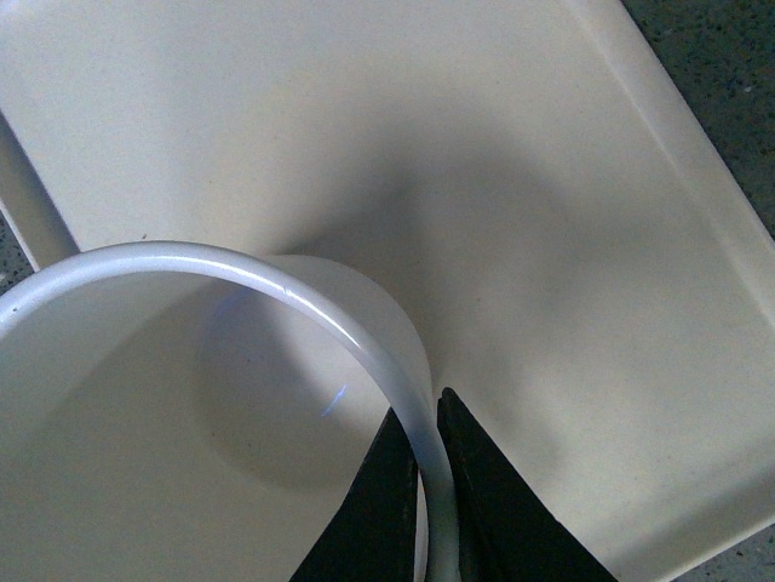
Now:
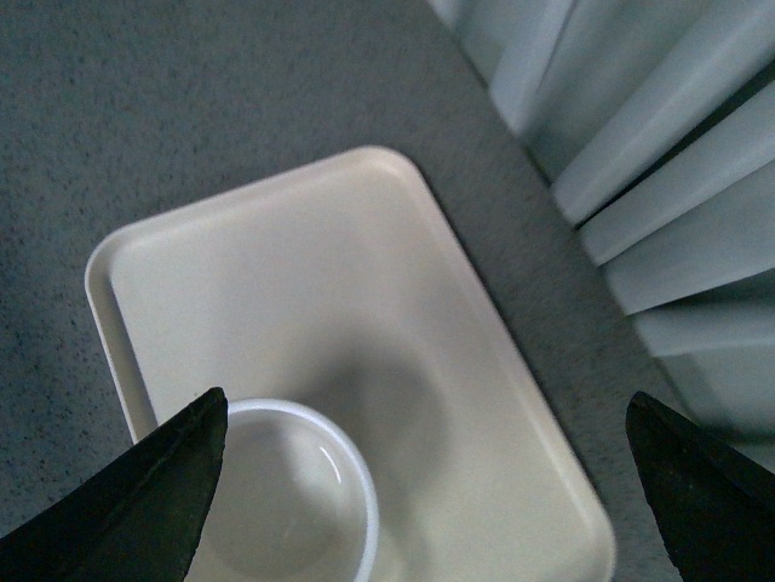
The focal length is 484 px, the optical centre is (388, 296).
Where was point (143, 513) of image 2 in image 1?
on the gripper
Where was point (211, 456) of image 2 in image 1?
on the gripper
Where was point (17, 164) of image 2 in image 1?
out of view
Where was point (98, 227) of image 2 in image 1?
out of view
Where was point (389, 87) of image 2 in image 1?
out of view
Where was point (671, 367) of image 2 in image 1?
out of view
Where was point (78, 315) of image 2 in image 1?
out of view
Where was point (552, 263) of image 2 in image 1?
out of view
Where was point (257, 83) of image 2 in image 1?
out of view
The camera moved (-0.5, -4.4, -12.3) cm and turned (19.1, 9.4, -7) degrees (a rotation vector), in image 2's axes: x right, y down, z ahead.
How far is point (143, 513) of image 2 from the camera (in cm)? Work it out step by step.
In image 1: it moves with the camera, so can't triangulate
Depth by eye: about 7.0 cm
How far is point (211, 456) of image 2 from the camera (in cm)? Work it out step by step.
In image 1: it moves with the camera, so can't triangulate
Depth by eye: about 9.0 cm
